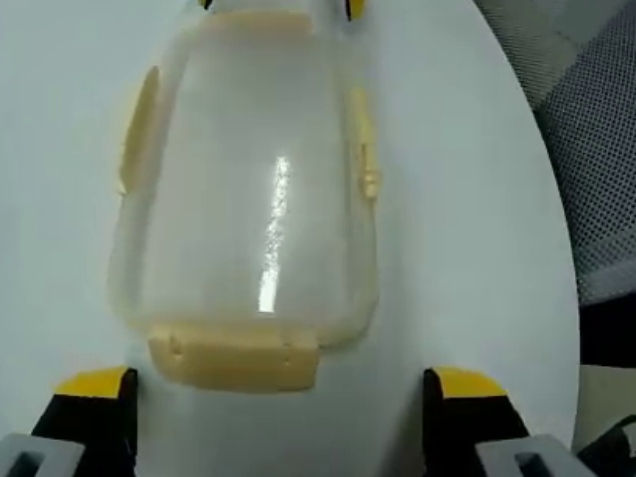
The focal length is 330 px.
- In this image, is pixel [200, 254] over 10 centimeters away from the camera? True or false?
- True
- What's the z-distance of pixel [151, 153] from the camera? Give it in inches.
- 5.6 inches
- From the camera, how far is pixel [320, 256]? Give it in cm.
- 13.5 centimeters
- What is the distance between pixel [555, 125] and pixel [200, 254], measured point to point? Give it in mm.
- 252 millimeters
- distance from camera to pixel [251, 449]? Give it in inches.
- 4.3 inches
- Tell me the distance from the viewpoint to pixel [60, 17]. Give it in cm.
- 18.0 centimeters
